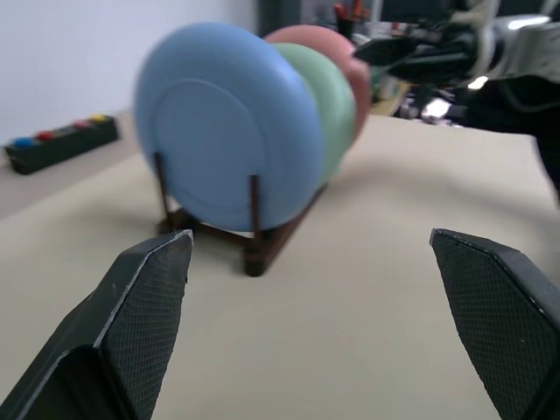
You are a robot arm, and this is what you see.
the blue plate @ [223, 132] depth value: 10.5 inches
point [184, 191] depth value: 12.7 inches
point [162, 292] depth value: 3.1 inches
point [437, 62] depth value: 13.5 inches
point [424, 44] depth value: 14.0 inches
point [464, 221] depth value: 15.2 inches
